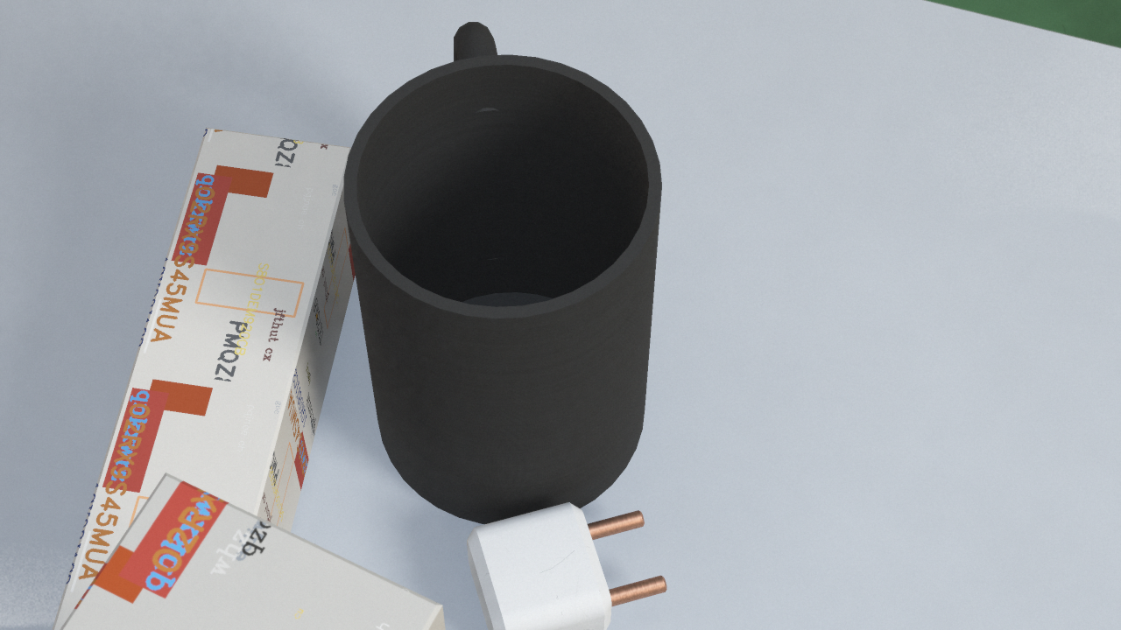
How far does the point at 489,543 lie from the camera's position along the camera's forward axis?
20.97 inches

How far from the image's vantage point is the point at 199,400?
529 millimetres

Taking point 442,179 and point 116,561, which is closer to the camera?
point 116,561

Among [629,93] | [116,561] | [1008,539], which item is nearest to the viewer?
[116,561]

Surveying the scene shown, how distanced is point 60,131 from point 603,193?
7.28 inches

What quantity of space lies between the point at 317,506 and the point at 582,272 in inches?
3.71

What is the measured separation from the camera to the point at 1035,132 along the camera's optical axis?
0.62 meters

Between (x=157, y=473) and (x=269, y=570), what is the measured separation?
153 mm

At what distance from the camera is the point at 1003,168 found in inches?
24.36

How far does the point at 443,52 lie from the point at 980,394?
0.19 m

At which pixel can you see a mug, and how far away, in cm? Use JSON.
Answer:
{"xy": [501, 229], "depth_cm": 56.4}

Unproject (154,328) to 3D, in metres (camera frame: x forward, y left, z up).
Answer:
(0.539, 0.103, -0.003)

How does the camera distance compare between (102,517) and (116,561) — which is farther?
(102,517)

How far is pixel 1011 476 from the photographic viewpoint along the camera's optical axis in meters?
0.57

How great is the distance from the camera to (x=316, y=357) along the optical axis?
560 mm

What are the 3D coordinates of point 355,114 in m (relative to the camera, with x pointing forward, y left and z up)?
(0.628, 0.061, 0.059)

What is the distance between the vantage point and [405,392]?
51.6 cm

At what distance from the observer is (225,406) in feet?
1.73
